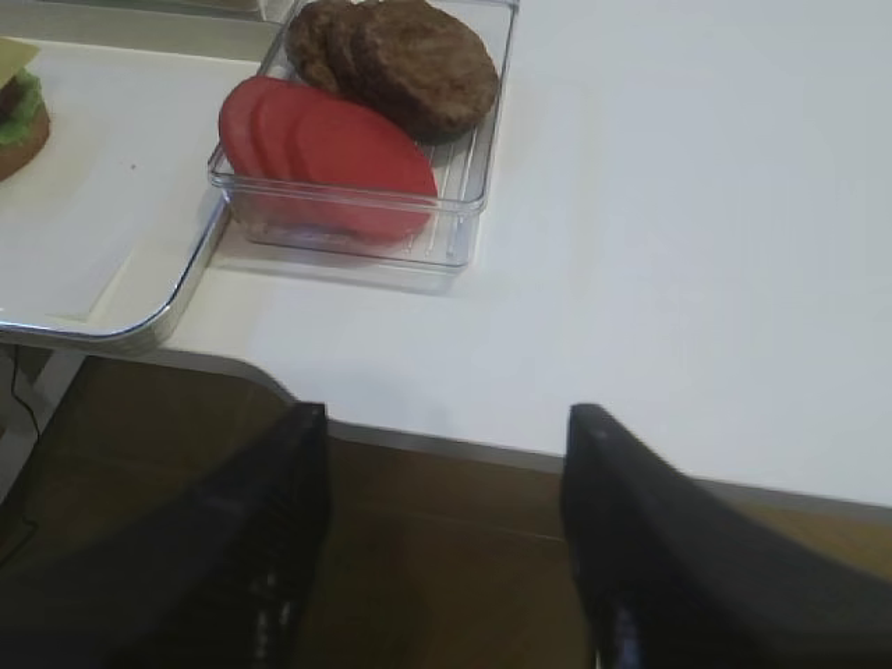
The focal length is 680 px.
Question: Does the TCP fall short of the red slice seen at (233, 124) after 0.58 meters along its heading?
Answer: no

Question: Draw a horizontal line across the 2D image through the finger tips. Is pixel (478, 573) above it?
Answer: no

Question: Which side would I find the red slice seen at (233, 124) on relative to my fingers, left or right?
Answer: left

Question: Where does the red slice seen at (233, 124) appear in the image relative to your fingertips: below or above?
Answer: above

